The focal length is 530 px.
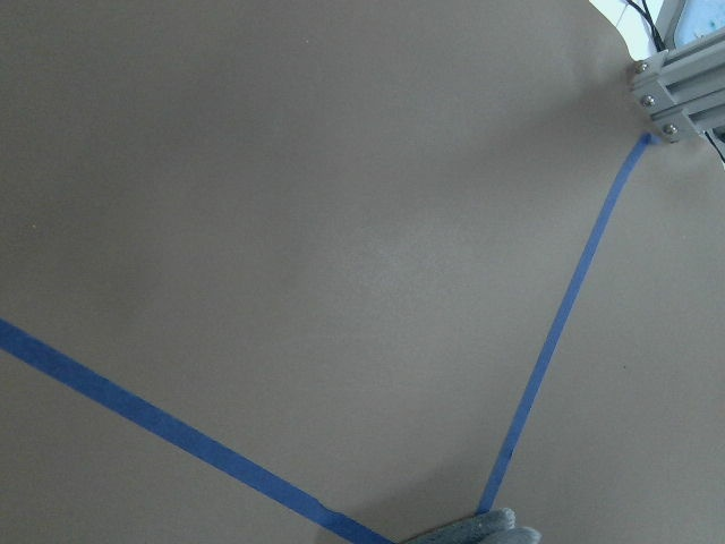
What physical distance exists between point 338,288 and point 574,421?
0.197 meters

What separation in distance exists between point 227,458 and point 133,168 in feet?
0.466

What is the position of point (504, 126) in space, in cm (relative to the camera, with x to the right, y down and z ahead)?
(9.4, -9.7, 34.7)

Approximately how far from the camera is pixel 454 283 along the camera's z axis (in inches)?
12.59

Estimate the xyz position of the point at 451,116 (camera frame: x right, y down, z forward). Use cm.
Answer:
(5.5, -9.8, 32.7)

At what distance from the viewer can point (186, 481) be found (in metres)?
0.241

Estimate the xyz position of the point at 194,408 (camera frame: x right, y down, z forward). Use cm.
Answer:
(-7.8, 6.3, 24.5)

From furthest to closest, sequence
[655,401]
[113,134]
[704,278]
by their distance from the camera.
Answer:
[704,278] > [655,401] > [113,134]

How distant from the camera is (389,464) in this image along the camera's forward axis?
0.290 metres

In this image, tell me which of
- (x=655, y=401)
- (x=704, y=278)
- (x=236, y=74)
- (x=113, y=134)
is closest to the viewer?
(x=113, y=134)

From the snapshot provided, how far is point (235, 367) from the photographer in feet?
0.835

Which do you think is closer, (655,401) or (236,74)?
(236,74)

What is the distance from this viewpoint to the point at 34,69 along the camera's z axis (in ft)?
0.736

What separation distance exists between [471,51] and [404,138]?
8.3 centimetres

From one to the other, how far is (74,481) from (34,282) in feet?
0.279

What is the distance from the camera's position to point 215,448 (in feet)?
0.813

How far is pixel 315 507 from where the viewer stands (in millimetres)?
269

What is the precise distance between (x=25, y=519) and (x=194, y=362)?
8.9 centimetres

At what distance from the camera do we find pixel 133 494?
0.230 meters

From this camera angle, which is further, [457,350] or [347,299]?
[457,350]

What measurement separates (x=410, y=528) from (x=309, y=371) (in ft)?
0.357

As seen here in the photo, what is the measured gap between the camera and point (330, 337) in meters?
0.279

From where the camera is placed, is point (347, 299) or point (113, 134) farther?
point (347, 299)
